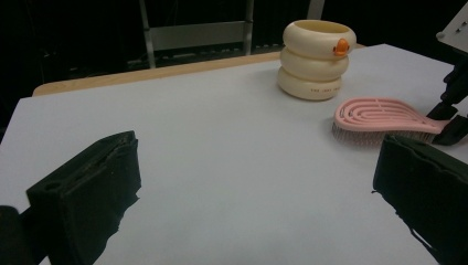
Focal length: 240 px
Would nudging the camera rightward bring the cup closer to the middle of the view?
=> Yes.
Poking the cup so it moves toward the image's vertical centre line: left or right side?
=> Right.
